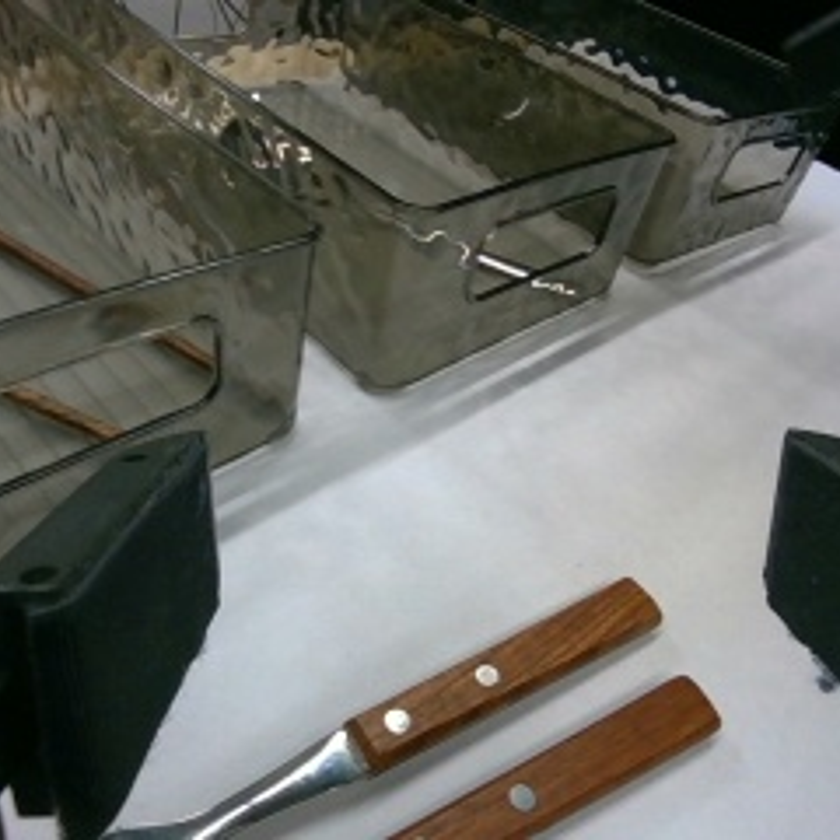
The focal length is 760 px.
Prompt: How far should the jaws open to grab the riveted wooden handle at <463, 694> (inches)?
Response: 0.5 inches

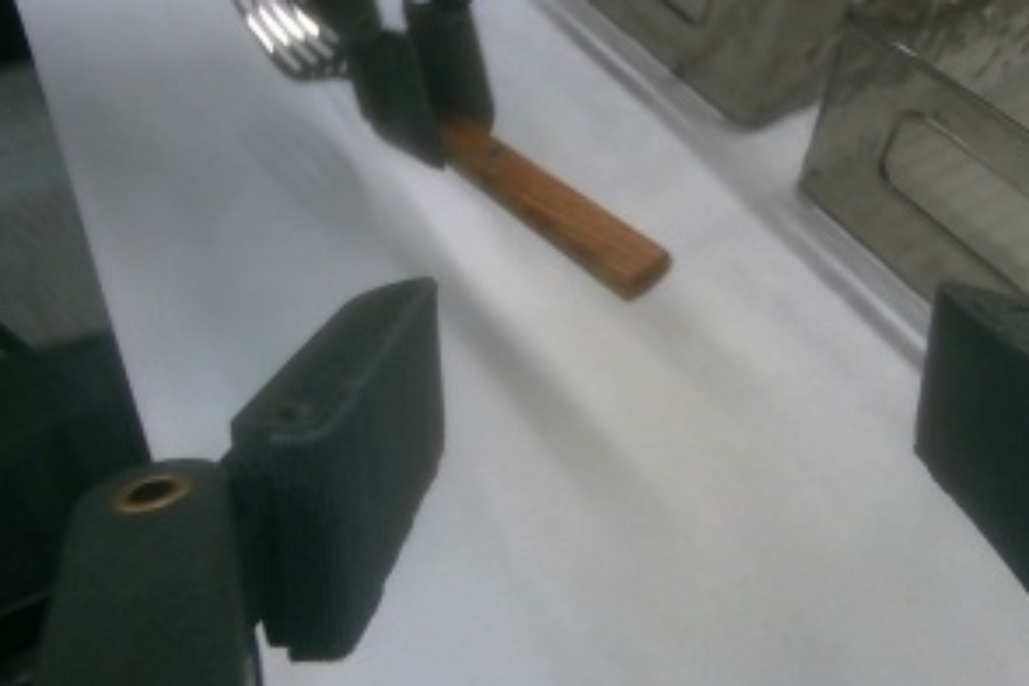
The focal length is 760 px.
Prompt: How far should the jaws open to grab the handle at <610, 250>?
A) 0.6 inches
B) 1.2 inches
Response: A)

